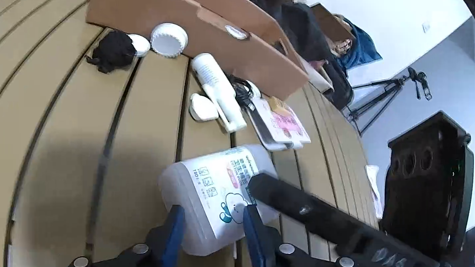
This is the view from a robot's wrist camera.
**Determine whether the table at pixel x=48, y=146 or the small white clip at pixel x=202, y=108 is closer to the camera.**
table

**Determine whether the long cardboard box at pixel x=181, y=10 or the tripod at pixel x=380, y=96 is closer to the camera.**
long cardboard box

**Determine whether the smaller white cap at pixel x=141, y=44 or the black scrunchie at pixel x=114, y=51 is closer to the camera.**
black scrunchie

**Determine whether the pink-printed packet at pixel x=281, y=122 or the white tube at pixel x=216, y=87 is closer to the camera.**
white tube

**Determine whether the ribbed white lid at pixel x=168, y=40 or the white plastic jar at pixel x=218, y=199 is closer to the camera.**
white plastic jar

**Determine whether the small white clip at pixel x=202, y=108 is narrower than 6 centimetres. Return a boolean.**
True

